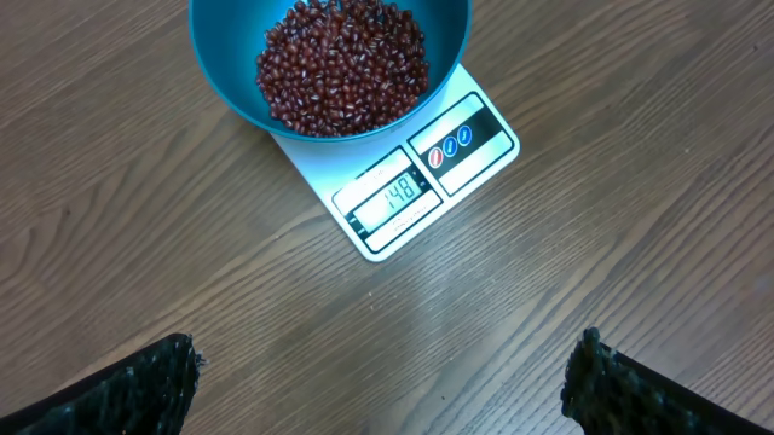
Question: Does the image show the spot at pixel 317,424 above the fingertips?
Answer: No.

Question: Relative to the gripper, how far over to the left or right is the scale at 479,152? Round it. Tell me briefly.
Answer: Looks like 0.07 meters to the right.

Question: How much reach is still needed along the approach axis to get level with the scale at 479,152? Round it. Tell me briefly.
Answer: About 0.23 meters.

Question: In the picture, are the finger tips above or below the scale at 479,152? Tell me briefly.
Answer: In the picture, the finger tips are below the scale at 479,152.

